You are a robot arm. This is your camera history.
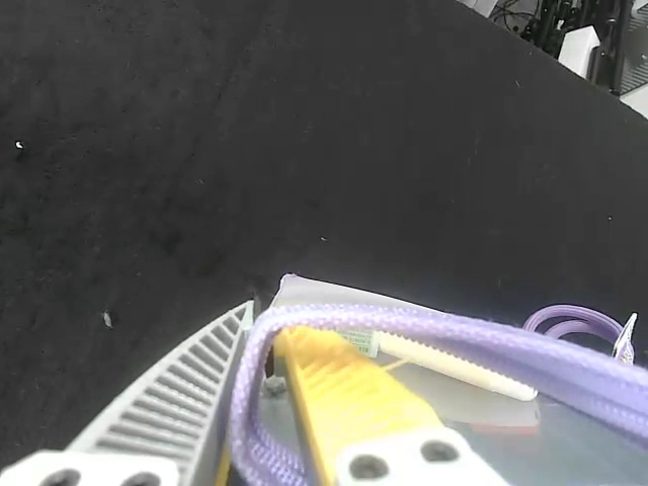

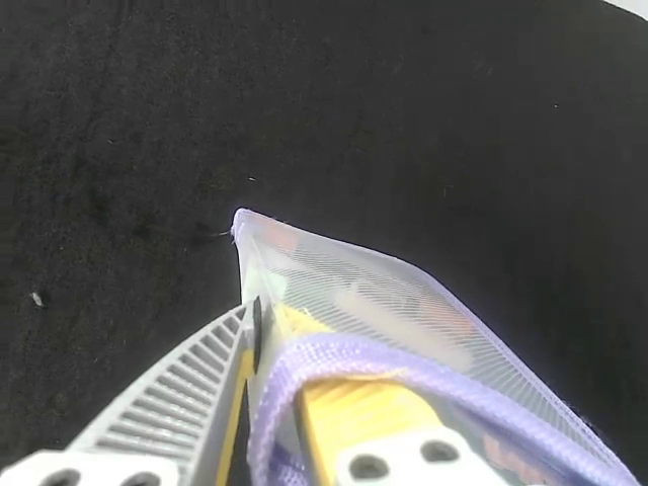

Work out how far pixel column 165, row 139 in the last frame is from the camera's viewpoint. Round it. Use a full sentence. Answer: The estimated depth of pixel column 165, row 139 in the last frame from the camera is 28 cm.
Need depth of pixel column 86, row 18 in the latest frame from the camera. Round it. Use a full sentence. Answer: Seen from the camera, pixel column 86, row 18 in the latest frame lies at a depth of 28 cm.
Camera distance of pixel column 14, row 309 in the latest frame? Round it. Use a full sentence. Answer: The range from the camera to pixel column 14, row 309 in the latest frame is 25 cm.
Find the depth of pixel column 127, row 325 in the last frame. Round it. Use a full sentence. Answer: In camera coordinates, pixel column 127, row 325 in the last frame has a depth of 26 cm.
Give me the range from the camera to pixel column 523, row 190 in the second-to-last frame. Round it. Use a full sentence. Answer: The distance between the lens and pixel column 523, row 190 in the second-to-last frame is 33 cm.
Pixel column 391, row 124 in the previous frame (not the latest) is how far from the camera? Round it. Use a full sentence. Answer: From where the picture was taken, pixel column 391, row 124 in the previous frame (not the latest) is about 32 cm away.
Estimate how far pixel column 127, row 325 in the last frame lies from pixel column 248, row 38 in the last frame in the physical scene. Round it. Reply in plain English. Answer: Straight-line distance, pixel column 248, row 38 in the last frame to pixel column 127, row 325 in the last frame: 19 cm.
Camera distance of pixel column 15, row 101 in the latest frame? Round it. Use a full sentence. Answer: The camera sees pixel column 15, row 101 in the latest frame at a depth of 26 cm.
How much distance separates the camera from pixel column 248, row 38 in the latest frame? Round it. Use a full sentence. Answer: Measured from the camera, pixel column 248, row 38 in the latest frame is 30 cm away.
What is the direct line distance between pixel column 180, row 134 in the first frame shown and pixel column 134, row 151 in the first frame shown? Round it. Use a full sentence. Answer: As the crow flies, pixel column 180, row 134 in the first frame shown to pixel column 134, row 151 in the first frame shown is 3 cm.
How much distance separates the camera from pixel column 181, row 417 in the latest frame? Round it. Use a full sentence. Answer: The camera depth at pixel column 181, row 417 in the latest frame is 9 cm.
